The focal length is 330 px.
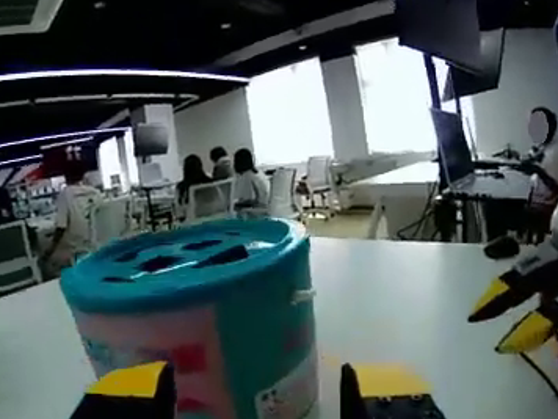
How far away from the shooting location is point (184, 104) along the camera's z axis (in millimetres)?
6229

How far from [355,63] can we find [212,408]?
5276mm

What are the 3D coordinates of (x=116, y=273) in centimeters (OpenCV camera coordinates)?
(-11.6, 4.6, 21.3)

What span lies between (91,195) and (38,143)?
4285mm

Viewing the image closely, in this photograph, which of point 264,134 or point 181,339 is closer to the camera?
point 181,339

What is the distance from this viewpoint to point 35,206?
4.76 meters

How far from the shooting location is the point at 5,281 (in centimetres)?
186.5

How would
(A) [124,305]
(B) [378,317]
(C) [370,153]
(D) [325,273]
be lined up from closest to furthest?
(A) [124,305]
(B) [378,317]
(D) [325,273]
(C) [370,153]

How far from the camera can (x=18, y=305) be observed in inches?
25.49

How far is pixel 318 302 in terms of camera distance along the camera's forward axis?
1.882ft

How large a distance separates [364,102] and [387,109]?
38.5 centimetres

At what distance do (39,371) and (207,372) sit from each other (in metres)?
0.42

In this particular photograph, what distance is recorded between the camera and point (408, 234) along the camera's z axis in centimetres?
295.7

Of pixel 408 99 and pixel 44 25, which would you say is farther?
pixel 408 99

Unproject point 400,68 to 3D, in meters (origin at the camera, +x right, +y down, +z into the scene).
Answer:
(1.839, -2.096, 4.379)

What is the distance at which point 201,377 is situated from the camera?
17.0cm

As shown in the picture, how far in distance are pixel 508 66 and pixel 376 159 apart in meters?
2.46

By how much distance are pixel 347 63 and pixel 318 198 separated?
219.2cm

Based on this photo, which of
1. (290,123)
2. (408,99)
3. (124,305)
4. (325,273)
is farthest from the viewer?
(290,123)

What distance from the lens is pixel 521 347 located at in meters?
0.19

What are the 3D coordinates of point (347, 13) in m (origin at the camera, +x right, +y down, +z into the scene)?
(0.967, -2.628, 3.824)

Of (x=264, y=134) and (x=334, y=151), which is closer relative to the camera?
(x=334, y=151)

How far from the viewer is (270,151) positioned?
5837 millimetres
